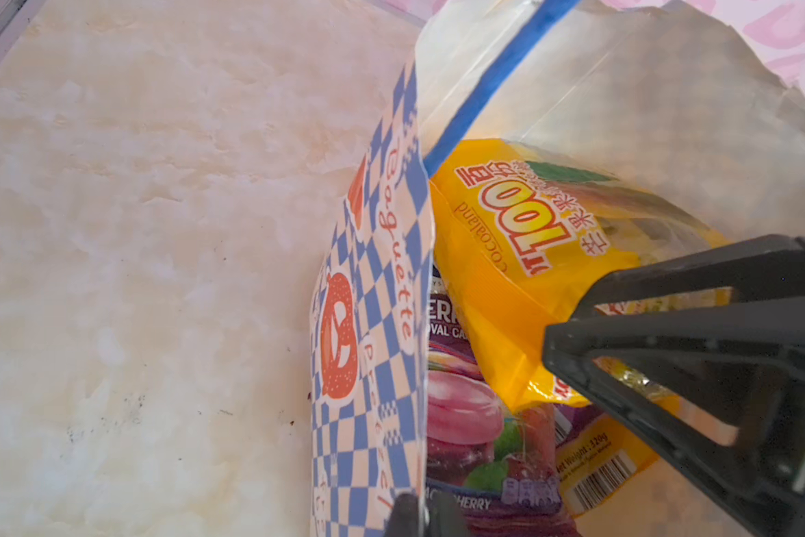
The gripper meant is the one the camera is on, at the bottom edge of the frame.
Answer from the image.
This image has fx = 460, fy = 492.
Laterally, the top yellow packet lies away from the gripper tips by 5.6 cm to the right.
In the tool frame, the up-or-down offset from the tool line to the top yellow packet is 0.6 cm up.
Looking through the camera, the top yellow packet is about 20.8 cm away.
